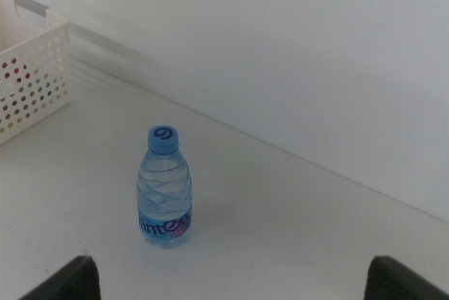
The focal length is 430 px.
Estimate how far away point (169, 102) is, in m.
0.76
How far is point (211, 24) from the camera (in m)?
0.62
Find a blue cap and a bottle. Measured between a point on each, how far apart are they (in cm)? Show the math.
Blue cap: at (163, 137), depth ~ 44.2 cm
Bottle: at (163, 181), depth ~ 46.5 cm
Offset in the image plane ~ 4.4 cm
Depth offset = 46.5 - 44.2 = 2.3 cm
Distance = sqrt(offset in the image plane**2 + depth offset**2) = sqrt(4.4**2 + 2.3**2) = 5.0 cm
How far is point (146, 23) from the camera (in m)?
0.69
